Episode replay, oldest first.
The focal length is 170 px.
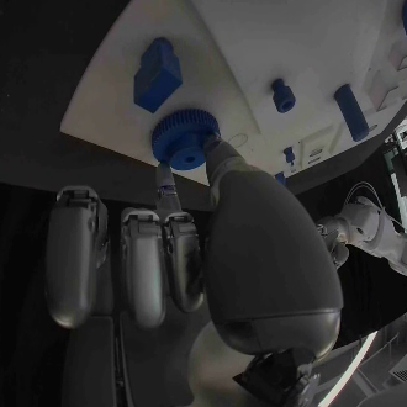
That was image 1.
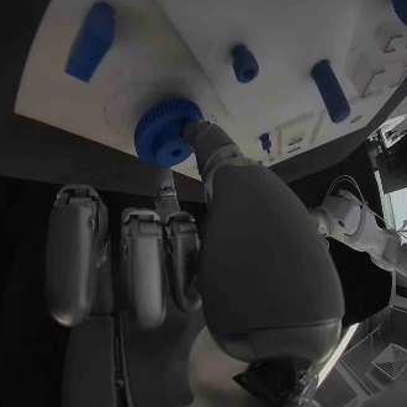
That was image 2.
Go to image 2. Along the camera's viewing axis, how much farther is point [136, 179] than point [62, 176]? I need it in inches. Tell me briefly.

Roughly 3.3 inches.

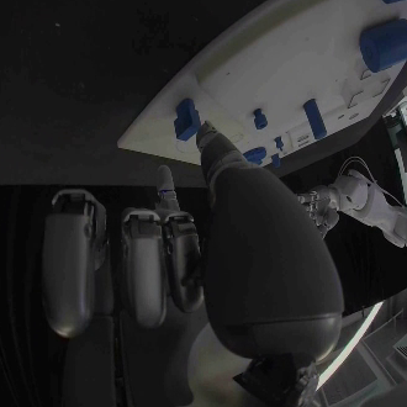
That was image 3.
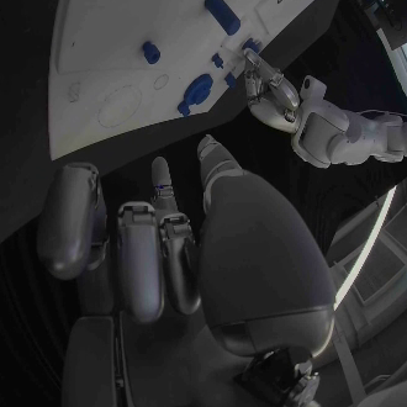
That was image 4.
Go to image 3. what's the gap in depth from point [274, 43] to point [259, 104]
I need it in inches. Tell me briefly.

2.5 inches more distance.

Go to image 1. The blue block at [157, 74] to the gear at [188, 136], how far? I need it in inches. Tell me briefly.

Roughly 2.5 inches in a straight line.

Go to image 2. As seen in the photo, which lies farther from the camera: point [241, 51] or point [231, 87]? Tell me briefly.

It's point [231, 87].

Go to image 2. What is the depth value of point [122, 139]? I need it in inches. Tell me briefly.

Maybe 5.8 inches.

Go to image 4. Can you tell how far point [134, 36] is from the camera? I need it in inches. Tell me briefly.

Looks like 4.0 inches.

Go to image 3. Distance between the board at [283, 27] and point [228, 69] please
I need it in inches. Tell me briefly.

~1.7 inches

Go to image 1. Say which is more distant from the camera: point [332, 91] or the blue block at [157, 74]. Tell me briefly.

I think point [332, 91].

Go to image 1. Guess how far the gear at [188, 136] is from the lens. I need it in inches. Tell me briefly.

Roughly 4.8 inches from the viewpoint.

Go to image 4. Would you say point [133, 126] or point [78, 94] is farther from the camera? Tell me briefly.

I'd go with point [133, 126].

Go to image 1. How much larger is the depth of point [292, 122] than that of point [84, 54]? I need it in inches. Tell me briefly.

Around 2.9 inches deeper.

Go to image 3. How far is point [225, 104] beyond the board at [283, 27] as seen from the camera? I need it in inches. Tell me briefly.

2.5 inches, approximately.

